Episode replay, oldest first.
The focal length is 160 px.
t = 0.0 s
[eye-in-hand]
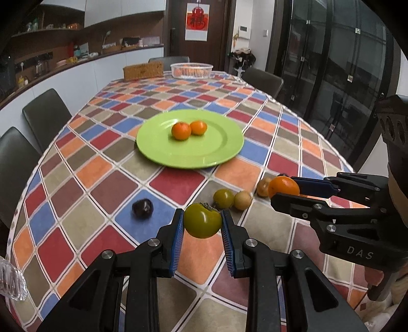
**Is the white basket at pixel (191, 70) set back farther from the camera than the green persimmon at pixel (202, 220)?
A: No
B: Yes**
B: Yes

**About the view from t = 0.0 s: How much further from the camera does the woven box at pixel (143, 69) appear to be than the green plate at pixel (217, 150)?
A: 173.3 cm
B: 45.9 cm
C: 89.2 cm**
B: 45.9 cm

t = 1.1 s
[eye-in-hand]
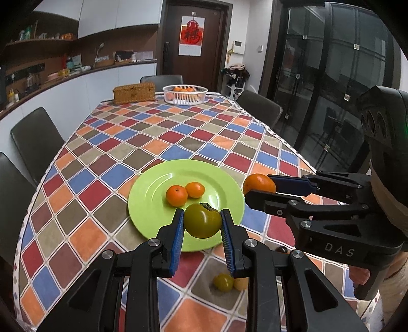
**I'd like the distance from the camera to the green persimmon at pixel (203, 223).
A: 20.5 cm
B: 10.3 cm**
B: 10.3 cm

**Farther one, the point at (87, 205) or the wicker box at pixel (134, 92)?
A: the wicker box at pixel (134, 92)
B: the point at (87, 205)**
A: the wicker box at pixel (134, 92)

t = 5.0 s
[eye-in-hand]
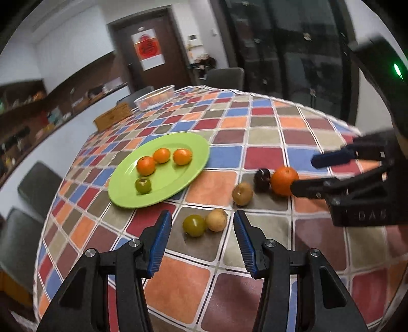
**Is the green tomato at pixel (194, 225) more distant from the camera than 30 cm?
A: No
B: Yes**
A: No

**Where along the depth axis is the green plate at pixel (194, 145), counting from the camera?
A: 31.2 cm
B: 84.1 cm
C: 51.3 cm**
A: 31.2 cm

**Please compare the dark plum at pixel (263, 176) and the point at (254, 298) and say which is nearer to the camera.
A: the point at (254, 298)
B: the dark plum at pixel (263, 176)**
A: the point at (254, 298)

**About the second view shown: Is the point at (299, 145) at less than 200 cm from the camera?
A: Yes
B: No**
A: Yes

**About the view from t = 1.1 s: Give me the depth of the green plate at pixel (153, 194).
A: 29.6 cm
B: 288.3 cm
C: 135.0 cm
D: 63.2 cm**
A: 29.6 cm

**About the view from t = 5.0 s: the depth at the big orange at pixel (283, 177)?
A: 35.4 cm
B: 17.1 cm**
B: 17.1 cm

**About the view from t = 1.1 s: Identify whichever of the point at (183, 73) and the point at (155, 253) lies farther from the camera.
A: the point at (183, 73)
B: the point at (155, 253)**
A: the point at (183, 73)

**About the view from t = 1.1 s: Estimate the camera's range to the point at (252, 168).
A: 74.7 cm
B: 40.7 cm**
B: 40.7 cm

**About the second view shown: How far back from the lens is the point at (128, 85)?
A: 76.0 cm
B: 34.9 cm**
A: 76.0 cm

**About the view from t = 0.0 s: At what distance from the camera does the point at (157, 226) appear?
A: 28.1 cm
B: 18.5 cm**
B: 18.5 cm

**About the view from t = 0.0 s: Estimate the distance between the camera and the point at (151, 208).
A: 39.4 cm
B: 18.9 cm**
B: 18.9 cm

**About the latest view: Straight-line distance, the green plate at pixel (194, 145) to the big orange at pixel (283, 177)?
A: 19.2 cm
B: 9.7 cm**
A: 19.2 cm

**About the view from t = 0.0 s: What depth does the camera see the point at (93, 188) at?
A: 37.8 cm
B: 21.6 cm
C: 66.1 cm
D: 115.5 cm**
B: 21.6 cm

